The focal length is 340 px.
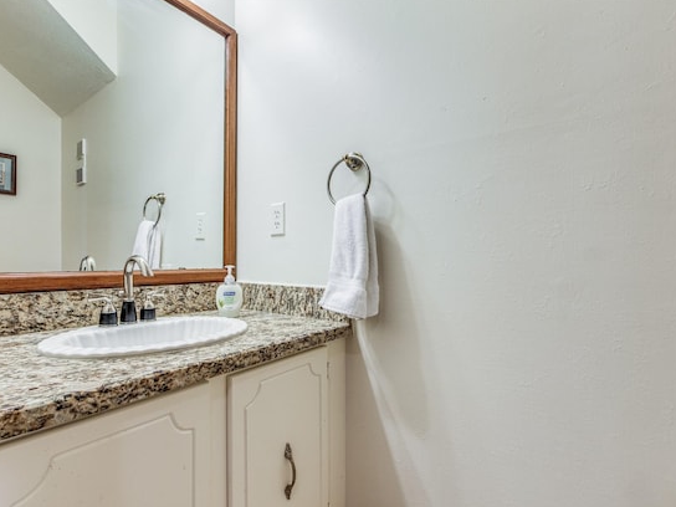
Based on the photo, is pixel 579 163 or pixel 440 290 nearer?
pixel 579 163

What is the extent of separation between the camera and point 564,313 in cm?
72

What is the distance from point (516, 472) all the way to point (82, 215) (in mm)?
1332

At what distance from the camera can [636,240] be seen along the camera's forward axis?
0.66 metres

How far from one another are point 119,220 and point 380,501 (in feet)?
3.86

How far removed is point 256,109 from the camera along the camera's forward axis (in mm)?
1297

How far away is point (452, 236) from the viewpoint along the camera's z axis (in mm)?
849

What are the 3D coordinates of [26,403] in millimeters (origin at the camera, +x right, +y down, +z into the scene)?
(-407, 196, 432)

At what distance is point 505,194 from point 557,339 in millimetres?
325

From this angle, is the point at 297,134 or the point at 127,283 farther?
the point at 297,134

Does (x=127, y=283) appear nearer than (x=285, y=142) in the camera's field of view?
Yes

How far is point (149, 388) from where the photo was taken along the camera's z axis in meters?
0.55

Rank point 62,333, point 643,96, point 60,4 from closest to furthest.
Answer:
point 643,96 < point 62,333 < point 60,4

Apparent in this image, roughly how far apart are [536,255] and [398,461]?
2.10 ft

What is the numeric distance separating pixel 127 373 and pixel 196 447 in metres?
0.20

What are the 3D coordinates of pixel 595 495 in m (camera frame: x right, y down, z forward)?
(0.50, 0.47, 0.69)

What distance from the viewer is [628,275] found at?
66 cm

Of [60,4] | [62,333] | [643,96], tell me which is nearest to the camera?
[643,96]

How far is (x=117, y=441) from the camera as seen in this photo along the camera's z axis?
0.52 m

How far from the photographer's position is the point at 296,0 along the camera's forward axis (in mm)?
1192

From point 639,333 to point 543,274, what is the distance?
182 millimetres

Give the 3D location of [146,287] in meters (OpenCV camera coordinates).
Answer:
(-0.62, 0.11, 1.08)

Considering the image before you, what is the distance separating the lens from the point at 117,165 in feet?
3.70
